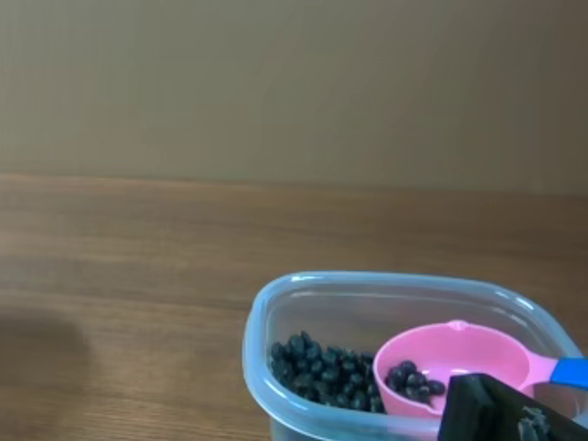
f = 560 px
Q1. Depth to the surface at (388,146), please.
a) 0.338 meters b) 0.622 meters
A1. b)

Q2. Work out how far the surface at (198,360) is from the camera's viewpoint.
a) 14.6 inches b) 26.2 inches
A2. a)

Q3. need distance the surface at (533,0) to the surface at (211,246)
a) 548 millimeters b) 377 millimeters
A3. b)

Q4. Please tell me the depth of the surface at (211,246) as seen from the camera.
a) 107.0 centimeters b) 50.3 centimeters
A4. b)

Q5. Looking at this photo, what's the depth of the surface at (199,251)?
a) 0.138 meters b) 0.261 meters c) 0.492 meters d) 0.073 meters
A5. c)

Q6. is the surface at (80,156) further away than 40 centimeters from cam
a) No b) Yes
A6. b)

